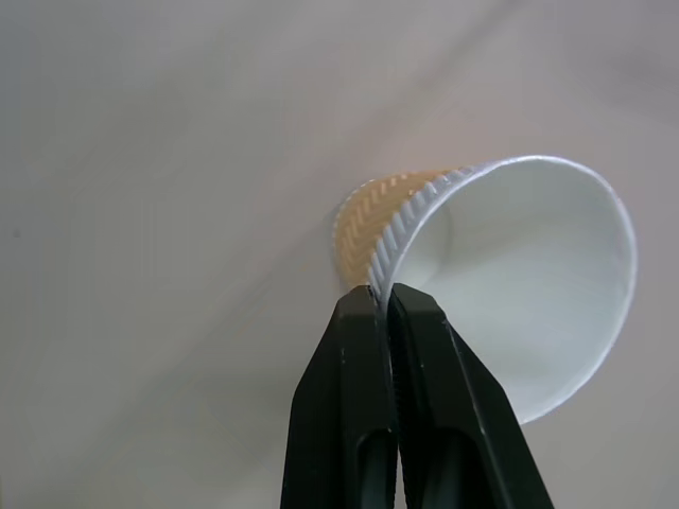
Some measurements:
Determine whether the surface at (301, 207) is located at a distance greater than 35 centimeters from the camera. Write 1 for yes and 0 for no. 0
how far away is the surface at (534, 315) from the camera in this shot 12.6 centimeters
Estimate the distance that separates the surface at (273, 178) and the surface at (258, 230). 2.3 centimeters
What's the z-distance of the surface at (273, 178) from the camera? 17.3 centimeters
